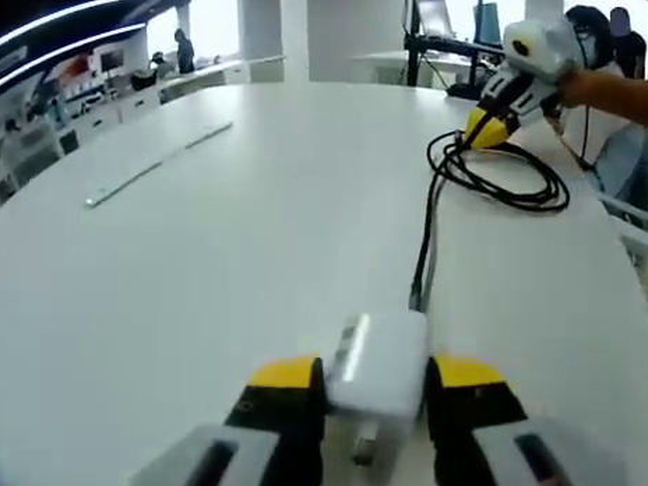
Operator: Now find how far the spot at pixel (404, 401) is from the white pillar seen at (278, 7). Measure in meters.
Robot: 4.548 m
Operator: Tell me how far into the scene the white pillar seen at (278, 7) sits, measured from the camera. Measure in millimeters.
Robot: 3122 mm
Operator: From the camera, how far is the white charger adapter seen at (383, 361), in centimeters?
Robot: 9.7 cm
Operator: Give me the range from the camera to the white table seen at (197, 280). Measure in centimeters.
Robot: 19.5 cm
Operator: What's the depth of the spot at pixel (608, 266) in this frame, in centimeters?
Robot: 15.2 cm
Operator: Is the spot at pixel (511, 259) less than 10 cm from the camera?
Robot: no
